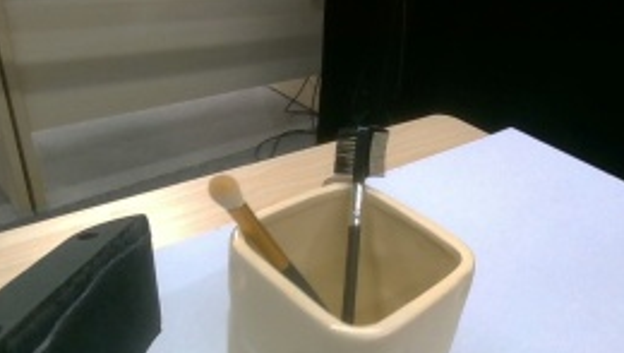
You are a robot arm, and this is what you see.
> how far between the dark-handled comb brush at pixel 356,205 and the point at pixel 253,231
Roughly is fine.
Roughly 6 centimeters.
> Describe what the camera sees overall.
A cream, square-shaped holder with rounded corners stands on a pale table, with two slim brush-like tools leaning inside it. A dark object sits at the lower left edge of the view. Behind the table there are a pale panel, some loose cables and a large black area.
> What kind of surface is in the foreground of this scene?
A light wooden tabletop with a white sheet
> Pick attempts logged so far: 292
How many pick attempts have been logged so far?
292 pick attempts
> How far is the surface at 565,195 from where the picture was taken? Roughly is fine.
Roughly 49 centimeters.
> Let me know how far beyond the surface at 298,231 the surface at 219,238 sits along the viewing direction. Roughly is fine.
Roughly 14 centimeters.
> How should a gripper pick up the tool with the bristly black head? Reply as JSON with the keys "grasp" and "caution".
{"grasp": "close gently on the slim shaft below the head and lift straight up", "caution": "avoid squeezing the bristles or tipping the container"}
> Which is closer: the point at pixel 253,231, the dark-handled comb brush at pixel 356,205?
The point at pixel 253,231.
